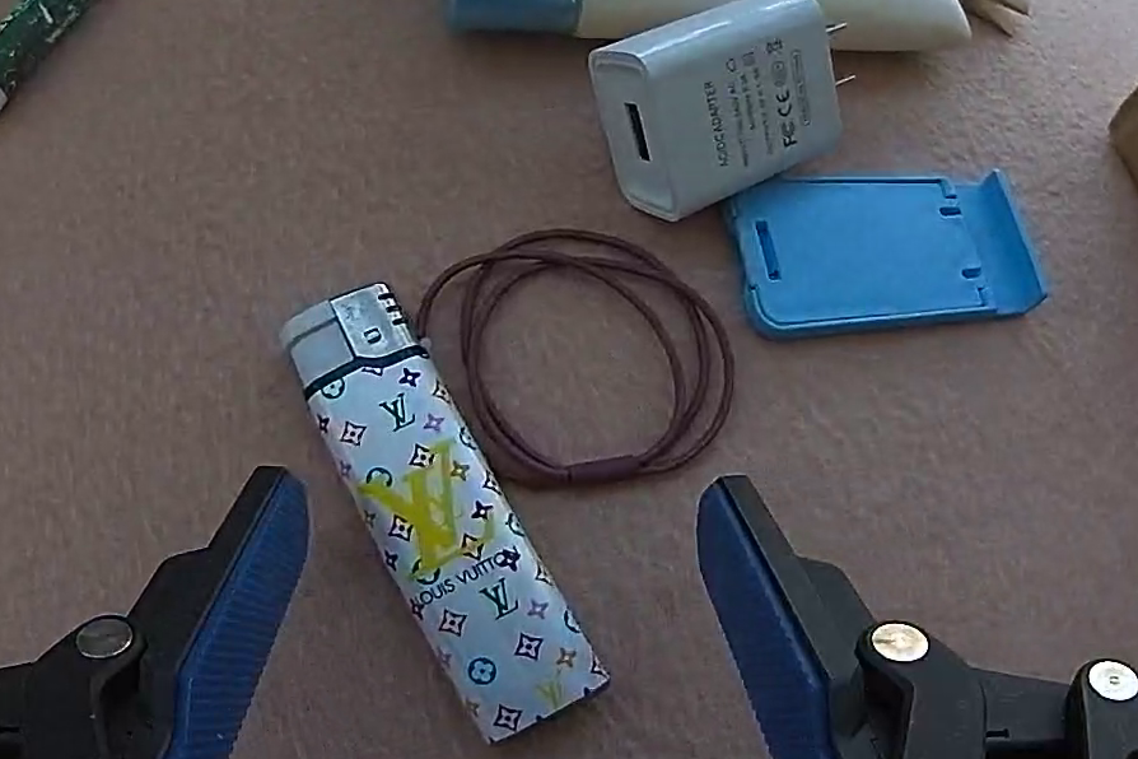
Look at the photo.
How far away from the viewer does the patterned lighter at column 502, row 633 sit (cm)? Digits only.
11.5
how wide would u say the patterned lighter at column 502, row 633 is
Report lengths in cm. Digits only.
2.2
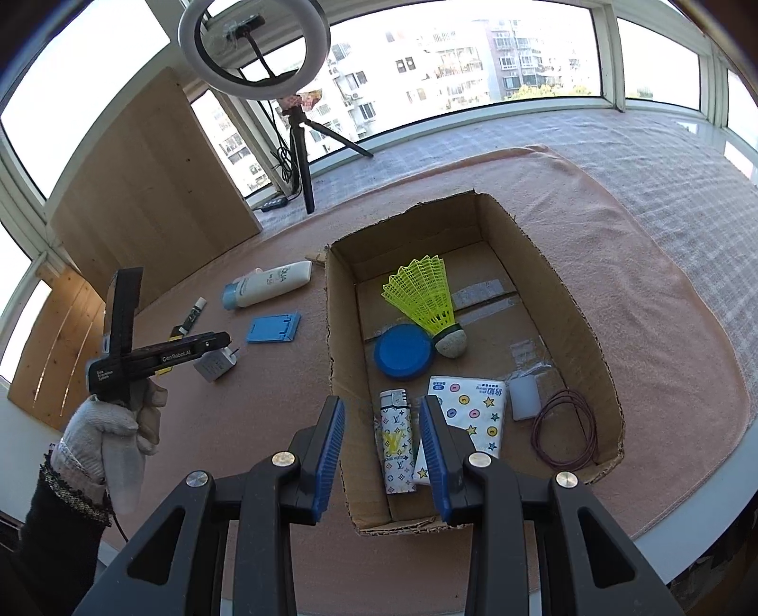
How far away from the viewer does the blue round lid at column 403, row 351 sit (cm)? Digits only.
24.5
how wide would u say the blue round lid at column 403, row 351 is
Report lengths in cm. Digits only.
4.9
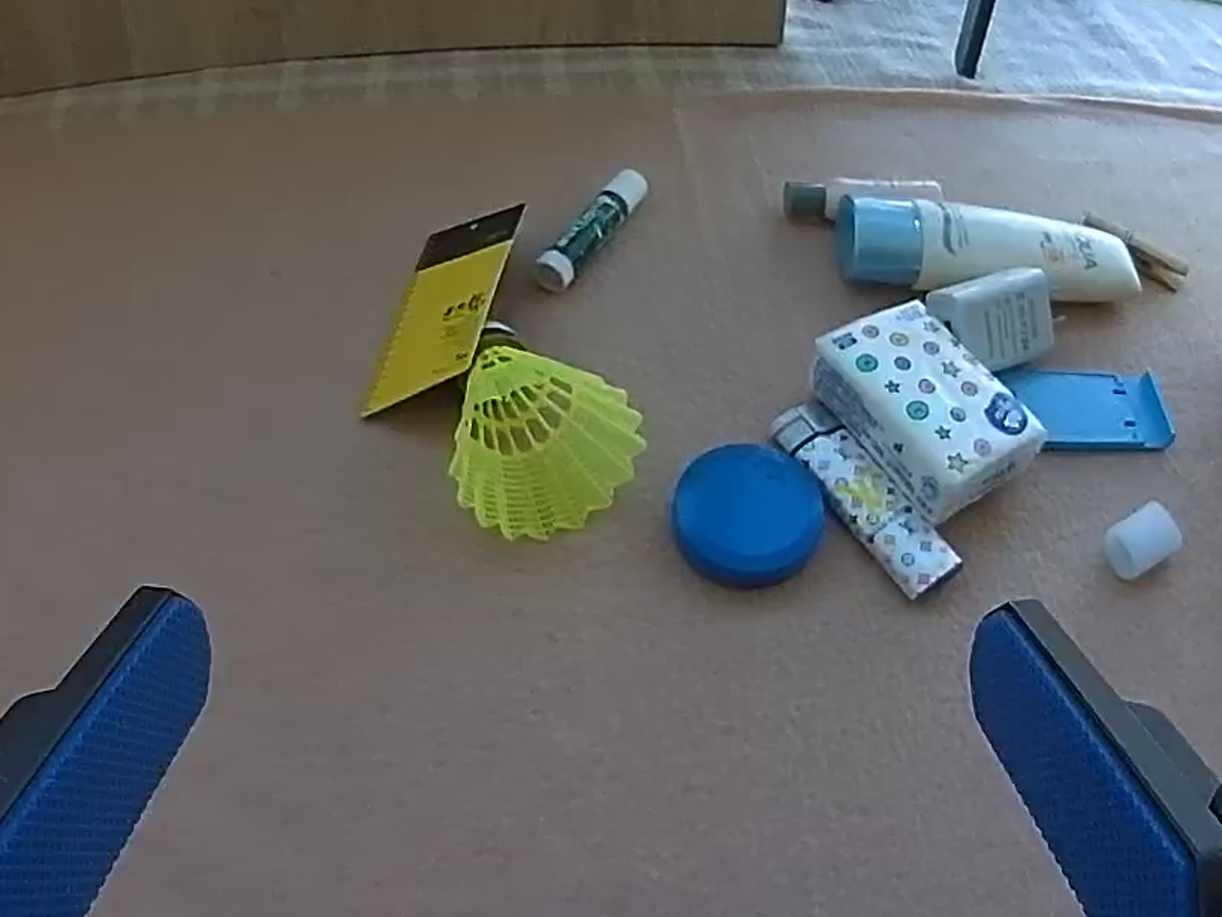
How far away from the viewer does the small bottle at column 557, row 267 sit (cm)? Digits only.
36.5
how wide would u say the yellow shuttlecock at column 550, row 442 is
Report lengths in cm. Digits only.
5.6
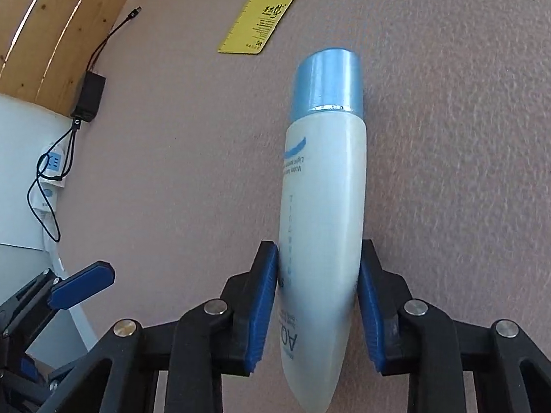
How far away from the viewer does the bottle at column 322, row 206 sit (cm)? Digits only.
9.8
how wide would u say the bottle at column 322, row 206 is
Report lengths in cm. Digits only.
2.8
